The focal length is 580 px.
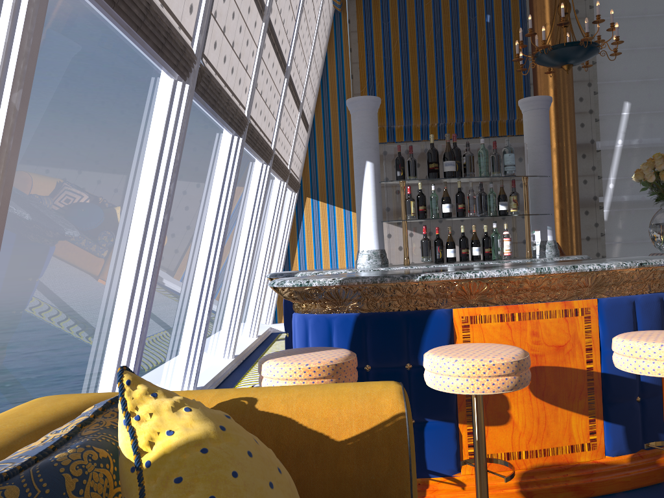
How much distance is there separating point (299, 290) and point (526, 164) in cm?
224

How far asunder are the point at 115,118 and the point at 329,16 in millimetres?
16189

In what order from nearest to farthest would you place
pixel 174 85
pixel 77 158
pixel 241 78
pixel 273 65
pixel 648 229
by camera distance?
pixel 174 85 < pixel 241 78 < pixel 273 65 < pixel 648 229 < pixel 77 158

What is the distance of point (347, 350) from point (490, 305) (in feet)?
2.36

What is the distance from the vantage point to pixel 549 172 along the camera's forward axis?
4.05 m

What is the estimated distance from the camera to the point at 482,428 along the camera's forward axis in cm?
214

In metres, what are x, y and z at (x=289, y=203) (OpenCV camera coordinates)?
(-0.87, -0.81, 9.10)

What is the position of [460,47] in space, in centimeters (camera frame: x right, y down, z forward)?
(182, -326, 903)

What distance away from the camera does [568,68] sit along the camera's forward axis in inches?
235

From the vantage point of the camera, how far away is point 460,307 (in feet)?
8.44

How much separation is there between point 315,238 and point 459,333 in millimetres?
6746

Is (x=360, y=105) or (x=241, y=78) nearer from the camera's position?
(x=360, y=105)

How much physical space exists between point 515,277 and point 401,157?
1.54 meters

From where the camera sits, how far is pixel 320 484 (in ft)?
4.19

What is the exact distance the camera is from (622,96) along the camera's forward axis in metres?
8.98

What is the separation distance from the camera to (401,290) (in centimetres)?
251

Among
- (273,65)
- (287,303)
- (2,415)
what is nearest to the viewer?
(2,415)

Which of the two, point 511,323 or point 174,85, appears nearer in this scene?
point 511,323

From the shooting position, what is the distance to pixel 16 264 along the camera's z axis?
19830 millimetres

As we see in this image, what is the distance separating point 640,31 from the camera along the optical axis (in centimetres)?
897

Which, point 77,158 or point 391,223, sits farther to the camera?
point 77,158

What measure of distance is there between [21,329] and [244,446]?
72.4 ft

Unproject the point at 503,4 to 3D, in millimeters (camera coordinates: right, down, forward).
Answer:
(2491, -3930, 9010)
